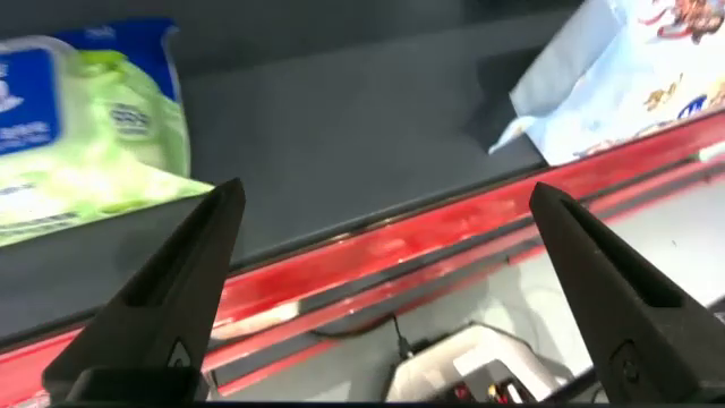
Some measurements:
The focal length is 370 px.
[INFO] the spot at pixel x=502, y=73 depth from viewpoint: 12 inches
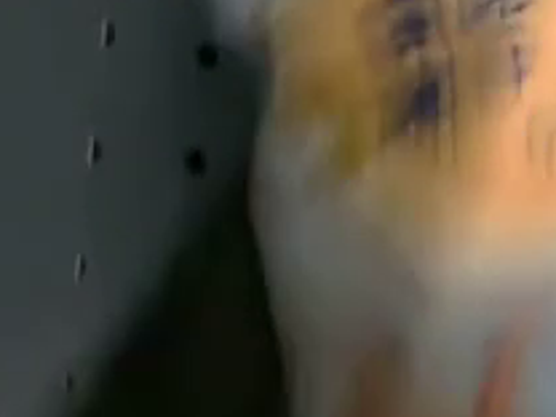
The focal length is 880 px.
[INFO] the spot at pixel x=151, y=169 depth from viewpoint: 7 inches
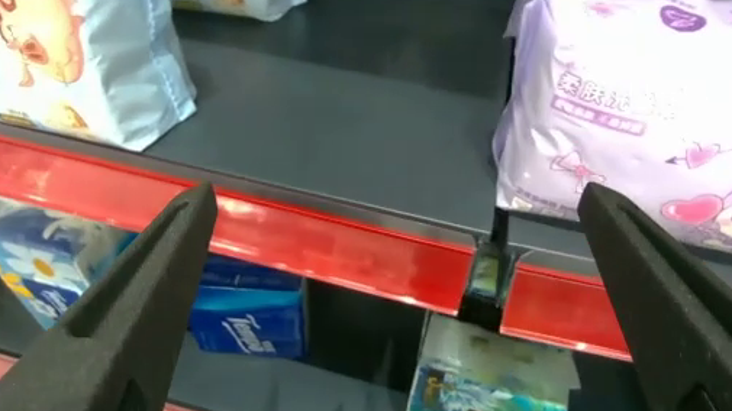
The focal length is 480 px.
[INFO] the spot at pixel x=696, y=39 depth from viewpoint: 8 inches
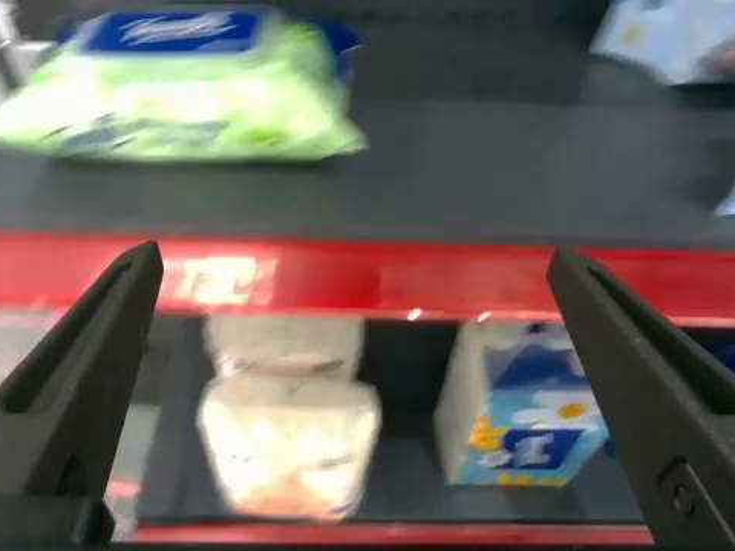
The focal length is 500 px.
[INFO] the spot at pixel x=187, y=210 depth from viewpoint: 10 inches
